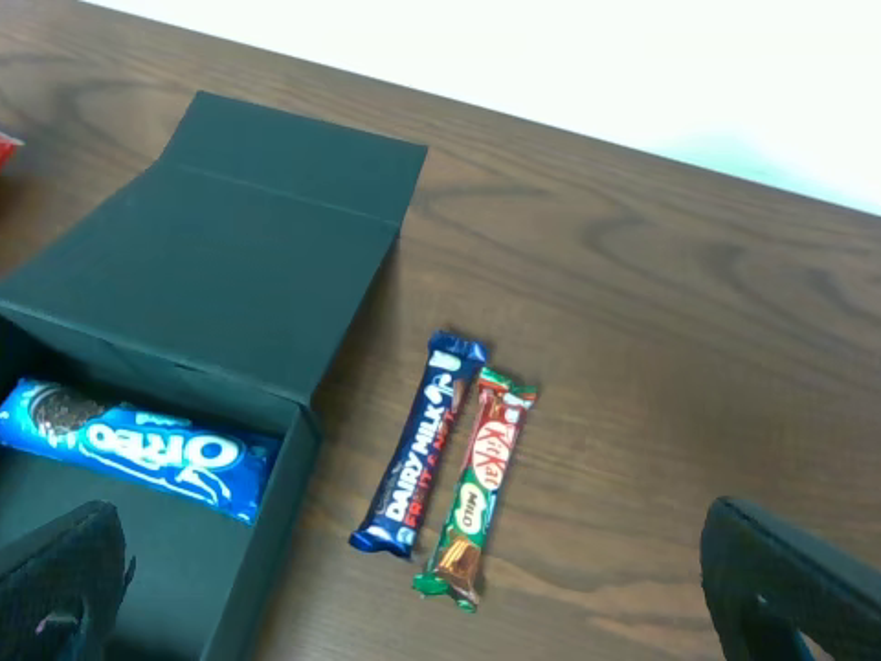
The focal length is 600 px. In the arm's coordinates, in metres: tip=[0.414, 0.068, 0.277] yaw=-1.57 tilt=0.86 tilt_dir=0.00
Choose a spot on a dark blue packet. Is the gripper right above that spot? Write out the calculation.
Dark blue packet: pixel (386, 533)
Where the gripper would land: (404, 586)
Error right in the picture ≈ -0.011 m
Error up in the picture ≈ 0.028 m
Picture right, in the arm's axes = (cos(yaw), sin(yaw)) = (cos(-1.57), sin(-1.57)) = (0.001, -1.000)
Picture up, in the arm's axes = (-sin(yaw), cos(yaw)) = (1.000, 0.001)
Move = error right × picture right + error up × picture up = -0.011 × (0.001, -1.000) + 0.028 × (1.000, 0.001) = (0.028, 0.011) m
New position = tip + move = (0.414, 0.068) + (0.028, 0.011) = (0.442, 0.079) m
Length of the move = √(0.028² + 0.011²) = 0.030 m
Lined up (within 0.02 m)? 0.030 ≥ 0.02, so no
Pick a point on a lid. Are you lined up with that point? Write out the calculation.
Lid: pixel (215, 267)
Where the gripper would land: (404, 586)
Error right in the picture ≈ -0.122 m
Error up in the picture ≈ 0.186 m
Picture right, in the arm's axes = (cos(yaw), sin(yaw)) = (cos(-1.57), sin(-1.57)) = (0.001, -1.000)
Picture up, in the arm's axes = (-sin(yaw), cos(yaw)) = (1.000, 0.001)
Move = error right × picture right + error up × picture up = -0.122 × (0.001, -1.000) + 0.186 × (1.000, 0.001) = (0.186, 0.122) m
New position = tip + move = (0.414, 0.068) + (0.186, 0.122) = (0.600, 0.190) m
Length of the move = √(0.186² + 0.122²) = 0.222 m
Lined up (within 0.02 m)? 0.222 ≥ 0.02, so no
